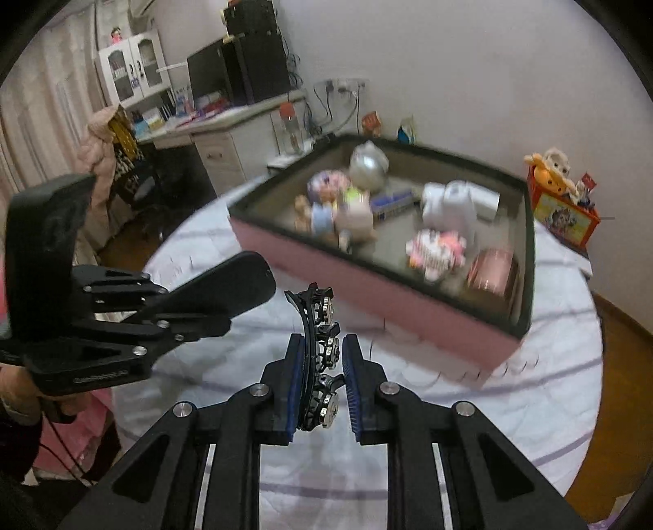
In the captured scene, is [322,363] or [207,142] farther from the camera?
[207,142]

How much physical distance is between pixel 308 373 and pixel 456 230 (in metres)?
0.196

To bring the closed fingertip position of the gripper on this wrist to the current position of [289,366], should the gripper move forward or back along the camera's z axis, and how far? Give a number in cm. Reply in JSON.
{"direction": "back", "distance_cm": 3.9}

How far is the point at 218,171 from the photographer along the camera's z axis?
3.459 ft

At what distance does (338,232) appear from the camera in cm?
23.7

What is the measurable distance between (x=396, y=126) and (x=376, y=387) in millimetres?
1209

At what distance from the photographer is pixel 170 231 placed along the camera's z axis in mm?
1546

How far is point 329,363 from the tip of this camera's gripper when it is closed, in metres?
0.009

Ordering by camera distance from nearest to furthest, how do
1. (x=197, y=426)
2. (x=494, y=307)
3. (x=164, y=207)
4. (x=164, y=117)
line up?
(x=197, y=426), (x=494, y=307), (x=164, y=207), (x=164, y=117)

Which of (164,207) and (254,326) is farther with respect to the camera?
(164,207)

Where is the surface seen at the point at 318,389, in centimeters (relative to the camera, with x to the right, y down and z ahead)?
(-0.1, 5.0, 10.7)

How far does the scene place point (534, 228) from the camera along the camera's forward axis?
0.536ft

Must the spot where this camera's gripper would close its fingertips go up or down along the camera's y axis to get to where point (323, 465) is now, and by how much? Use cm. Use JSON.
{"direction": "down", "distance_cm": 8.4}

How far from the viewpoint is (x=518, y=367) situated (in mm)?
145

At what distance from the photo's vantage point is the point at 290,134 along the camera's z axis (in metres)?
1.001

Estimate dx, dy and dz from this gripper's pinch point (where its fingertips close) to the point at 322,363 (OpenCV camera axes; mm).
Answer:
(-1, 5, -10)

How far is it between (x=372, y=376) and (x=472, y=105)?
44.26 inches

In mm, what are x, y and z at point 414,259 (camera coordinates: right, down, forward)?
(79, -17, 204)

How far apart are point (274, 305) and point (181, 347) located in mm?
97

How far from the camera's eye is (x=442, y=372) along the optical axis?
160 mm

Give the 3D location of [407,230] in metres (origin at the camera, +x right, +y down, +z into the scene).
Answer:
(0.091, -0.052, 0.255)

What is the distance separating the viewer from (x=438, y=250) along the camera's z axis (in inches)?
7.73

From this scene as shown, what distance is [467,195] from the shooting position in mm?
200

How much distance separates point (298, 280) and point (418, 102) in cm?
106.0

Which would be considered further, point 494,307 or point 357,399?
point 494,307

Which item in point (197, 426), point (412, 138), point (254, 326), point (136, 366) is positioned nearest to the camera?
point (197, 426)

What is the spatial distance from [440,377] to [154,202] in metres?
1.796
